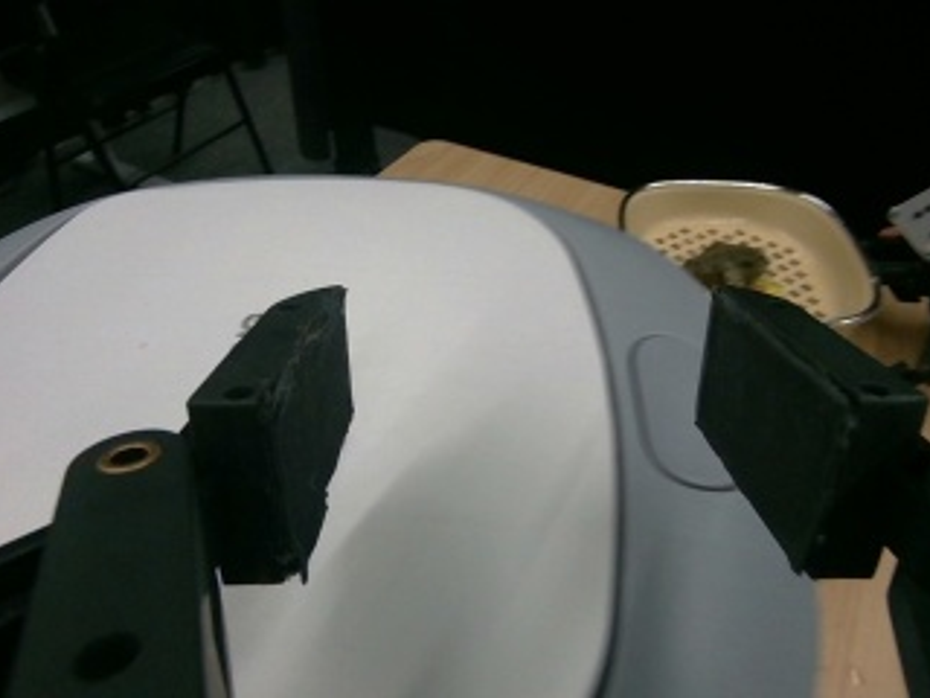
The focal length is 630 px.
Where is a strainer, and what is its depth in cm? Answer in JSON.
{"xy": [684, 213], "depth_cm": 43.1}
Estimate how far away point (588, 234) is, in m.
0.181
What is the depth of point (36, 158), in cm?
197.6
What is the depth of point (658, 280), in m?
0.166
